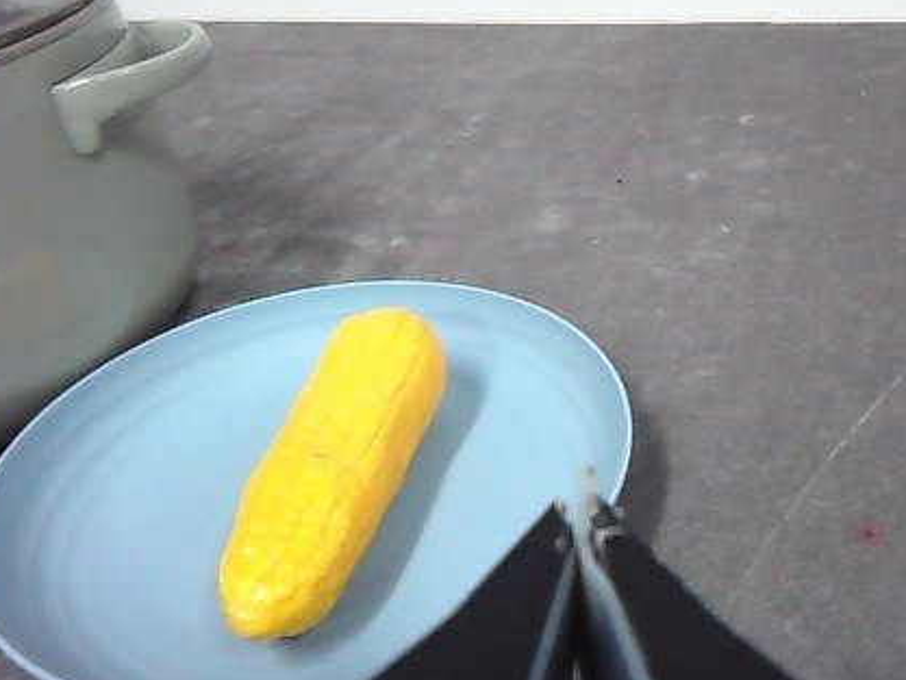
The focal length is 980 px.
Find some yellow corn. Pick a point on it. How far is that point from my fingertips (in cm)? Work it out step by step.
Where the fingertips would meet: at (579, 524), depth ~ 13.4 cm
Yellow corn: at (318, 492), depth ~ 27.0 cm
Forward = object depth - fingertip depth = 27.0 - 13.4 = 13.6 cm
Right of the fingertips ~ -7.2 cm
Down from the fingertips ~ 1.7 cm
Straight-line distance = sqrt(forward**2 + right**2 + down**2) = sqrt(13.6**2 + (-7.2)**2 + 1.7**2) = 15.5 cm
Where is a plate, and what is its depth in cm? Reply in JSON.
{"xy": [101, 518], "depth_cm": 31.0}
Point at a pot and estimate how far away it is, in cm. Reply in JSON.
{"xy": [33, 224], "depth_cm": 31.8}
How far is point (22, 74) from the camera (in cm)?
31.0
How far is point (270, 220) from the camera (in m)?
0.506
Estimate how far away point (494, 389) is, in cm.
35.9
